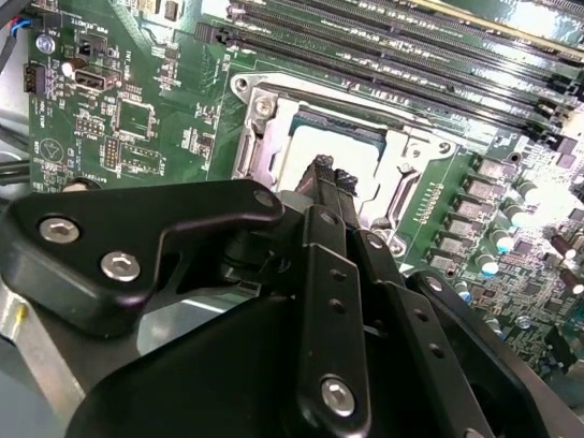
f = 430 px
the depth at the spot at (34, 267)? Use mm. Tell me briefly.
67 millimetres.
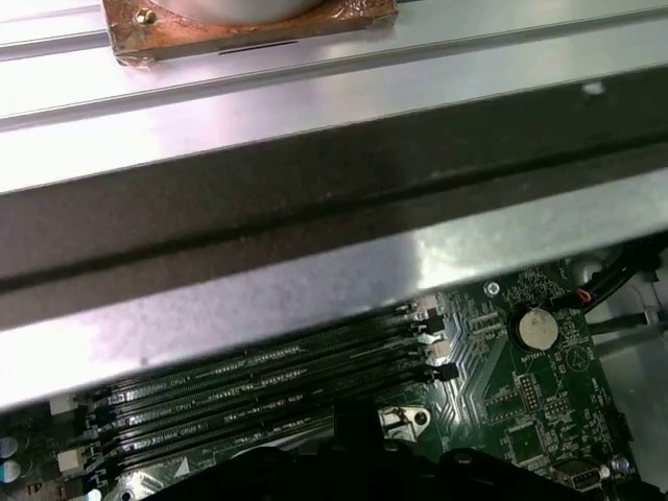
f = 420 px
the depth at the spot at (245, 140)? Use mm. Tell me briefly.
219 millimetres.
